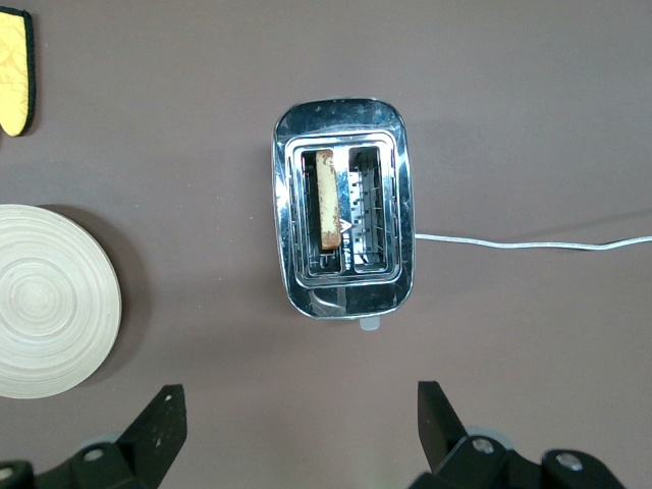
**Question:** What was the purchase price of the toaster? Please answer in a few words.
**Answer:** The photo cannot show that.

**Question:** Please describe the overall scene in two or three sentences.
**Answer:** A shiny metal toaster with a slice of bread in one slot stands on a plain grey-brown surface, with a white cord running off to the right. A round, pale plate lies to the left, and part of a yellow item with dark edging is visible in the upper left corner. Two black gripper fingers appear at the bottom of the view.

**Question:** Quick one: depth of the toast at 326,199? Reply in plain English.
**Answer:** Relative to the camera, the toast at 326,199 sits at a depth of 412 millimeters.

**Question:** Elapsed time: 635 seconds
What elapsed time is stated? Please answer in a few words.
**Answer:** 635 seconds

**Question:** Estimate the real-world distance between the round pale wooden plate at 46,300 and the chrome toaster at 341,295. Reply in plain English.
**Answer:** Measured in 3D, the distance from the round pale wooden plate at 46,300 to the chrome toaster at 341,295 is 496 millimeters.

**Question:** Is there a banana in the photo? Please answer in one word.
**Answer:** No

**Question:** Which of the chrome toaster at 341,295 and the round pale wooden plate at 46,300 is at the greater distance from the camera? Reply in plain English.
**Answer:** Comparing the round pale wooden plate at 46,300 and the chrome toaster at 341,295, the more distant object is the round pale wooden plate.

